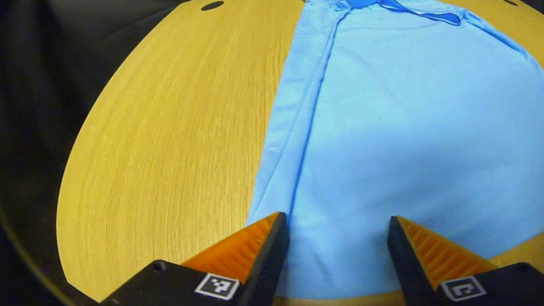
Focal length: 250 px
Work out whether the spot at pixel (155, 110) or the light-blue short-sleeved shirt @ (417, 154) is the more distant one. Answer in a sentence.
Between the light-blue short-sleeved shirt @ (417, 154) and the spot at pixel (155, 110), the one that lies farther from the camera is the spot at pixel (155, 110).
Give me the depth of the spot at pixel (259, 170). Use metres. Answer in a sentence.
The spot at pixel (259, 170) lies at roughly 0.18m from the camera.
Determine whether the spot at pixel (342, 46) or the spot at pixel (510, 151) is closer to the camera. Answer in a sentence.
Out of the spot at pixel (342, 46) and the spot at pixel (510, 151), closest to the camera is the spot at pixel (510, 151).
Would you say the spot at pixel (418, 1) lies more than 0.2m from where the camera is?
yes
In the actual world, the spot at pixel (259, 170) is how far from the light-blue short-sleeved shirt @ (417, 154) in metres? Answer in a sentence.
The real-world distance between the spot at pixel (259, 170) and the light-blue short-sleeved shirt @ (417, 154) is approximately 0.12m.
